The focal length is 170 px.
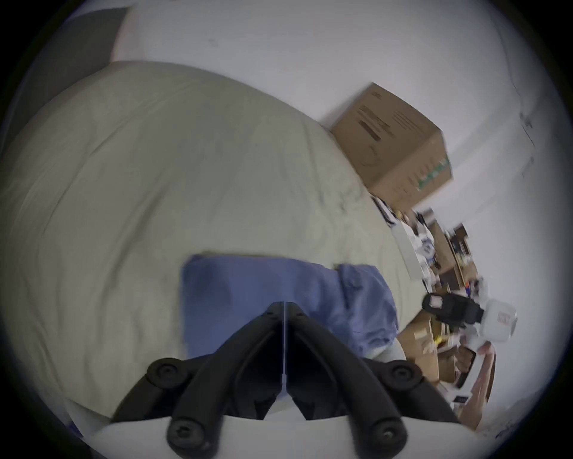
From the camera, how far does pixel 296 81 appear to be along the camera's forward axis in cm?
73.2

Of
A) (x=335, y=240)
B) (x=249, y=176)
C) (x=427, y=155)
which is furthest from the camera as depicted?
(x=427, y=155)

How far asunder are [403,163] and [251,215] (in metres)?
0.764

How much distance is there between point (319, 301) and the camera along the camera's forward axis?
0.787ft

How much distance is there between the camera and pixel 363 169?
0.811 m

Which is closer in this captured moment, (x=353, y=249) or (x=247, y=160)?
(x=247, y=160)

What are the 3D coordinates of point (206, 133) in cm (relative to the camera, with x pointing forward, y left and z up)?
(29.8, 17.3, 20.8)

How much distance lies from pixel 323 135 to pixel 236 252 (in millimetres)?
865

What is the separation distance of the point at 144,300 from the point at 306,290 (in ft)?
0.684

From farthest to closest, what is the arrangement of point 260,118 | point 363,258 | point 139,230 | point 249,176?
point 260,118 → point 363,258 → point 249,176 → point 139,230

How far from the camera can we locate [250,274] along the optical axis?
202mm

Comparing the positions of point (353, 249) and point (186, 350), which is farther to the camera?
point (353, 249)

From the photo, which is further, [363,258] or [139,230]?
[363,258]

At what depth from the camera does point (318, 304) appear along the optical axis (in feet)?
0.781

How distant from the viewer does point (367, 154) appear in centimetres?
79.6

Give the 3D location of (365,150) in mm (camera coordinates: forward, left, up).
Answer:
(810, -436, 444)

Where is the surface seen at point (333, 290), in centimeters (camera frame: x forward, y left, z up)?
(26.2, -7.7, -10.0)

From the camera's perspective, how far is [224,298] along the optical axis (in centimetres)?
16.9

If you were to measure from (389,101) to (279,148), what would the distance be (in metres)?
0.830

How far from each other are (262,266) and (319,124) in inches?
42.05

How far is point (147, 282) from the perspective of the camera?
13.4 cm

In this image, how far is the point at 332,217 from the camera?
0.406 m

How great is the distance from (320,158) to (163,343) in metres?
0.645
